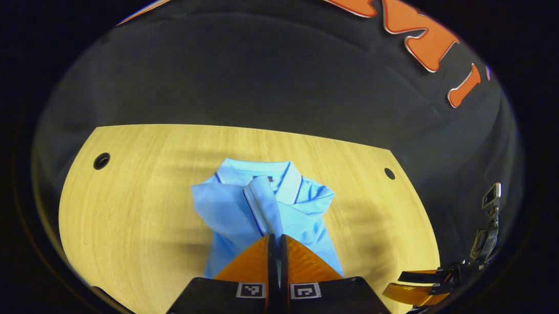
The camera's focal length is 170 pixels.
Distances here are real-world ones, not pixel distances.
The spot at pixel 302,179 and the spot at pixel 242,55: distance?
30.7cm
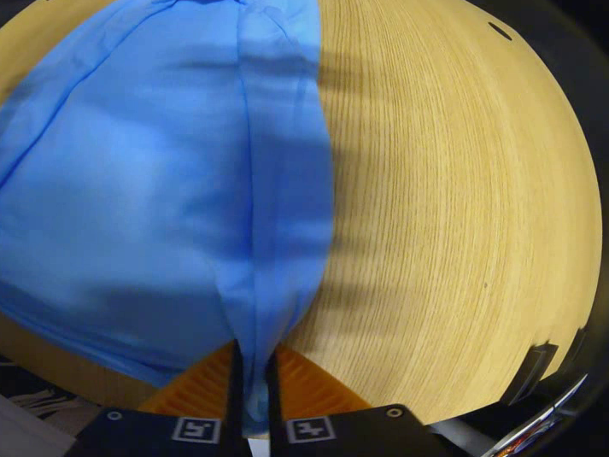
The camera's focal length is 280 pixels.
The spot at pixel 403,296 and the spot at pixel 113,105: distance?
21.6cm
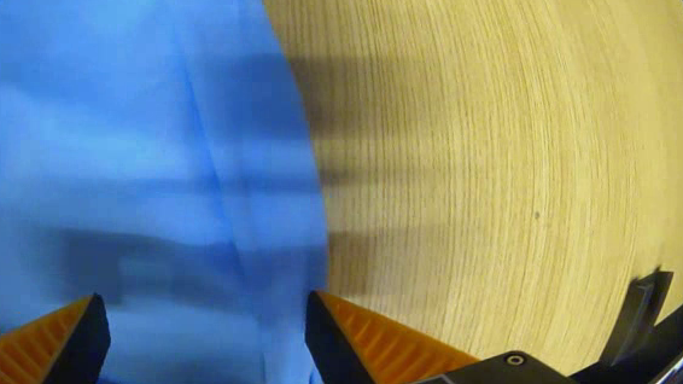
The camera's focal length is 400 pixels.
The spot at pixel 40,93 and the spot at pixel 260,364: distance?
17.9cm
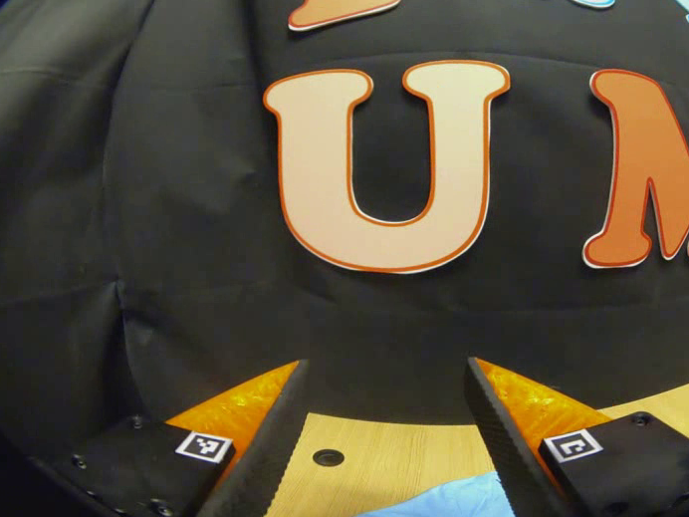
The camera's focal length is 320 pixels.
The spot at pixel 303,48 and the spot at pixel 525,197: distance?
40.8cm
